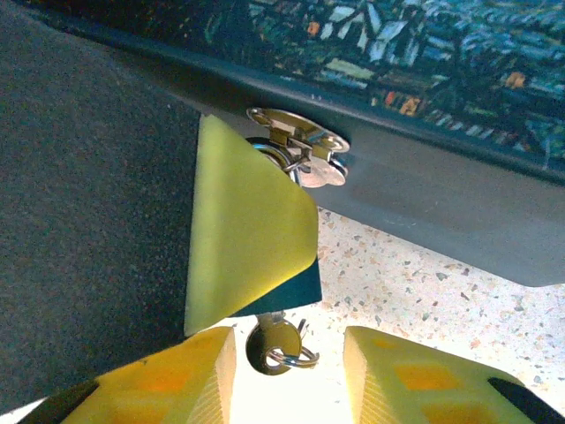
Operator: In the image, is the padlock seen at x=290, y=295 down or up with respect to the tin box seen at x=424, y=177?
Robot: Down
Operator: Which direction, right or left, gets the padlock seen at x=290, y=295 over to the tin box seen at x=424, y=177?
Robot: Right
